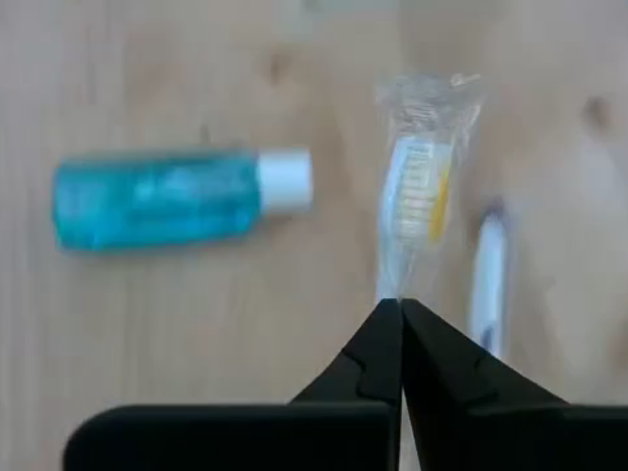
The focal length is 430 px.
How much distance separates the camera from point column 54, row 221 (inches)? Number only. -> 6.0
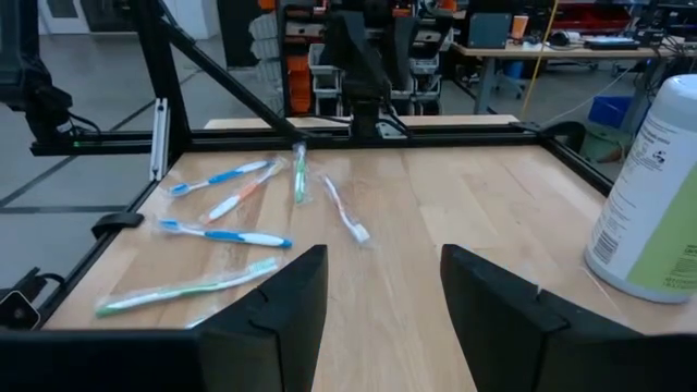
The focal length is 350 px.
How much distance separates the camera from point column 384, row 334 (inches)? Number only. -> 13.4
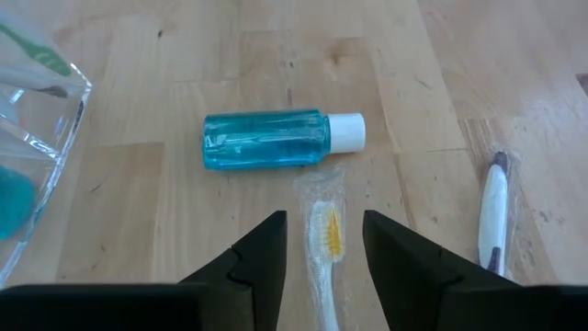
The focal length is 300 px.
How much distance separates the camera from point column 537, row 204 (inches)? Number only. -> 6.6
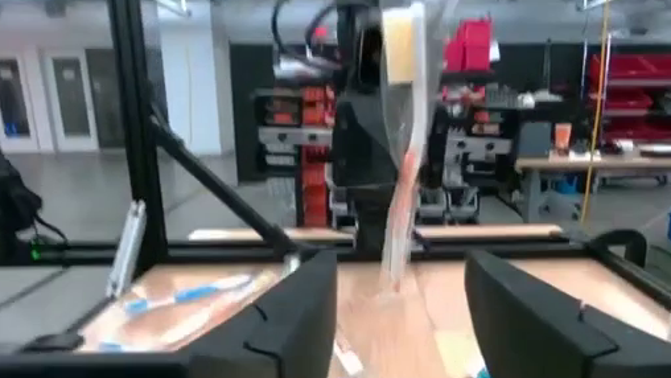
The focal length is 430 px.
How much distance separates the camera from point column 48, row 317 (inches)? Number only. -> 88.5
